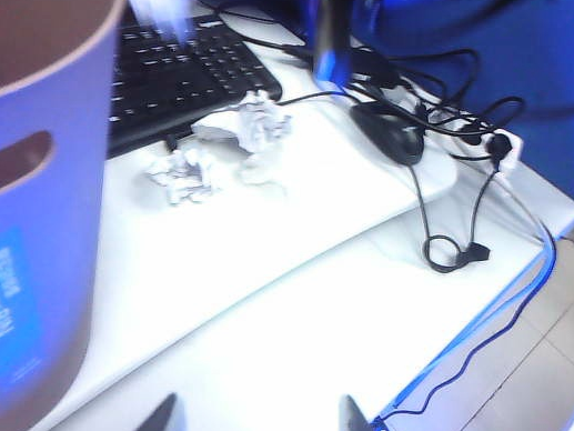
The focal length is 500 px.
Operator: Which is farther out, the point at (421, 329) or the point at (229, 38)?
Robot: the point at (229, 38)
Operator: how far apart the keyboard at (172, 69) and the point at (421, 329)
Answer in millimetres. No need to be exact. Write numbers in words.
Robot: three hundred eighty millimetres
Operator: Which of the keyboard at (172, 69) or the point at (20, 130) is the shorter distance from the camera?
Robot: the point at (20, 130)
Operator: Work out how far the point at (148, 159) is from the camera's viewpoint. Answer in millimetres. No need to be exact. Write numbers in words.
Robot: four hundred ninety-five millimetres
Operator: Which has the larger distance to the camera, the point at (63, 231) or the point at (404, 228)?
Robot: the point at (404, 228)
Operator: Between the point at (229, 38) and the point at (404, 228), what's the distance (millimetres)? No need to be exact. Write numbers in words.
Robot: three hundred sixteen millimetres
Operator: What's the distance between the point at (554, 289) and the point at (148, 159) (millimetres)? No need to be exact. Write numbers in words.
Robot: one thousand five hundred forty-six millimetres
Operator: How far is the point at (554, 289) from where the picture was taken (millimetres)? No need to be exact. Write numbers in words.
Robot: one thousand six hundred twenty-eight millimetres
